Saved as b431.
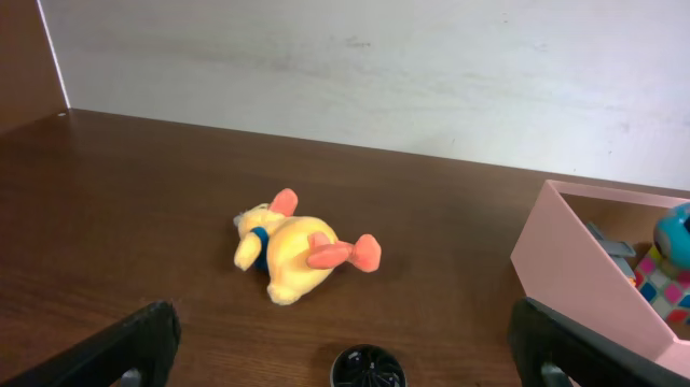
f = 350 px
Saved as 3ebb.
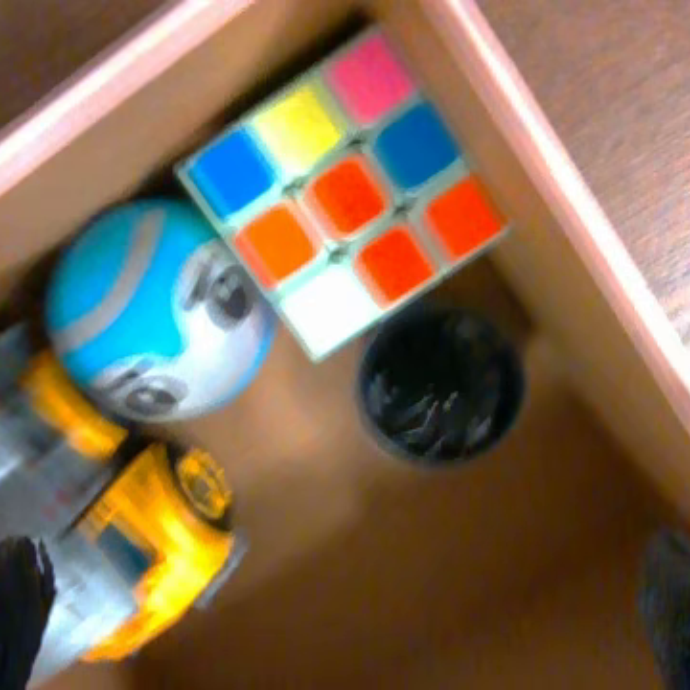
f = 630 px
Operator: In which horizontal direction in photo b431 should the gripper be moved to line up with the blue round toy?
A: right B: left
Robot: A: right
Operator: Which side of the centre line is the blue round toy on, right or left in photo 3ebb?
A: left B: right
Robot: A: left
